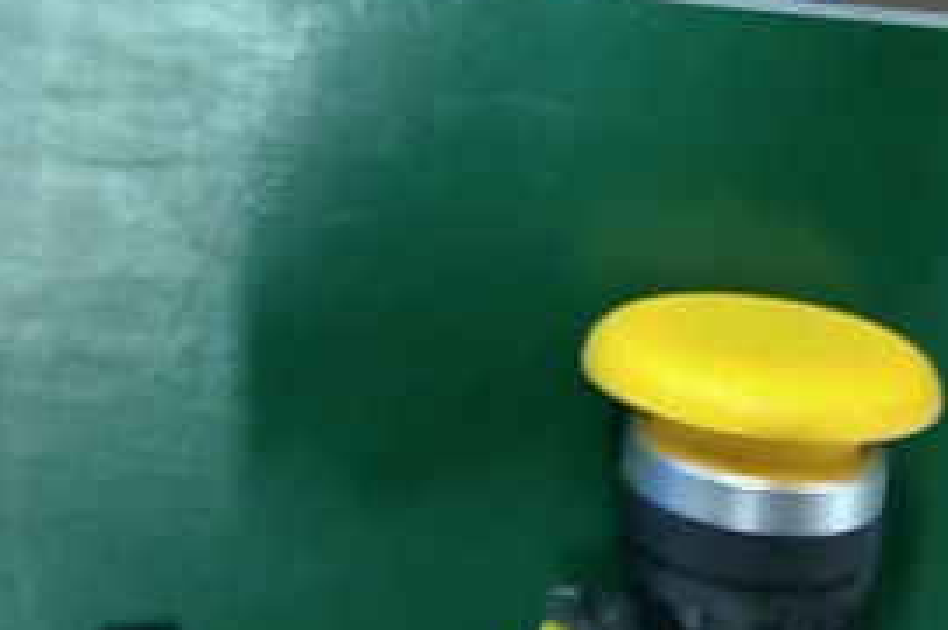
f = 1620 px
1. What's the camera's distance to the yellow-capped button? Answer in metres. Tell me briefly.
The camera is 0.189 m from the yellow-capped button.
2. What's the end-to-end length of the yellow-capped button? Answer in metres. Tell me briefly.
Somewhere around 0.043 m.
